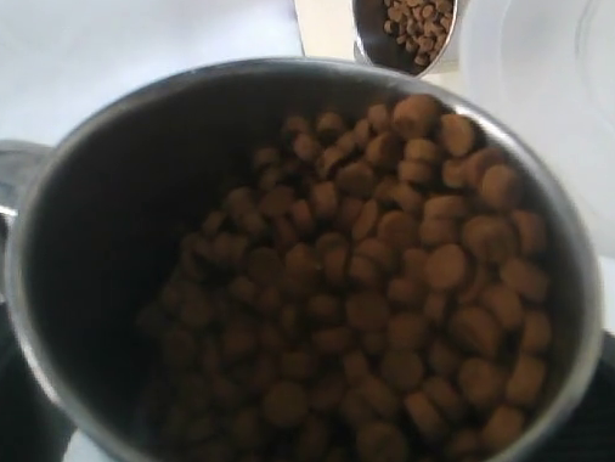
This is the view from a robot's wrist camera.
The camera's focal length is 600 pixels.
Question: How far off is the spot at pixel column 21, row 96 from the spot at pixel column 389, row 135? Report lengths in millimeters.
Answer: 379 mm

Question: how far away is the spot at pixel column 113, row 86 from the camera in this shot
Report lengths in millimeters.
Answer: 444 mm

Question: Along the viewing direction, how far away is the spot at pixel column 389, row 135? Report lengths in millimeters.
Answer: 116 mm

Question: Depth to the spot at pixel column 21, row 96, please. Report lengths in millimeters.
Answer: 417 mm

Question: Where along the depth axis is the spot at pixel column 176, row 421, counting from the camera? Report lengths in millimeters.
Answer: 99 mm

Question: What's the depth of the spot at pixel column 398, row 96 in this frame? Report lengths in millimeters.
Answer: 116 mm

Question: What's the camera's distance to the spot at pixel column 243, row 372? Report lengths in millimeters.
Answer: 102 mm

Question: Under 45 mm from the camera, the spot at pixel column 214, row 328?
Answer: No

